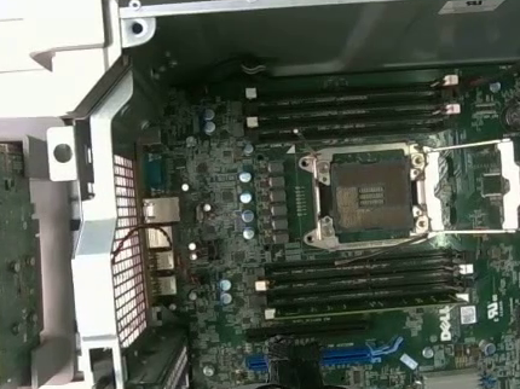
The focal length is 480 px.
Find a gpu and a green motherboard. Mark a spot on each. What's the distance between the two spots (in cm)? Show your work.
Gpu: at (9, 272), depth ≈ 30.5 cm
Green motherboard: at (232, 199), depth ≈ 35.0 cm
Difference across the image ≈ 15.0 cm
Depth difference = 35.0 − 30.5 = 4.5 cm
Total distance = √(difference across the image² + depth difference²) = √(15.0² + 4.5²) = 15.7 cm
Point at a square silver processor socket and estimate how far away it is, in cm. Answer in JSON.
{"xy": [365, 193], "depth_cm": 35.1}
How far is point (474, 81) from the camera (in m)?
0.343
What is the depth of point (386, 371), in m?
0.357
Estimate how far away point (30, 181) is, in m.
0.363
